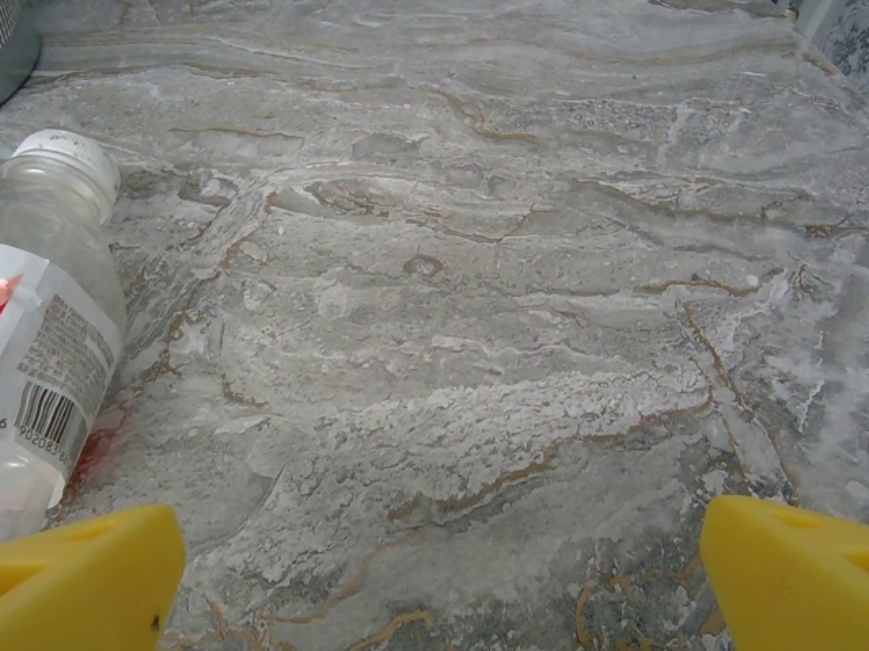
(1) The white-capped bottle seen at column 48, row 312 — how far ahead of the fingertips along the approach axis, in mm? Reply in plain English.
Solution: Along the tool axis, the white-capped bottle seen at column 48, row 312 sits beyond the tool tip by 52 millimeters.
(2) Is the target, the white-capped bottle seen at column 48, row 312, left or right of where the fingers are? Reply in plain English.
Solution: Horizontally, the white-capped bottle seen at column 48, row 312 is offset from the gripper to the left.
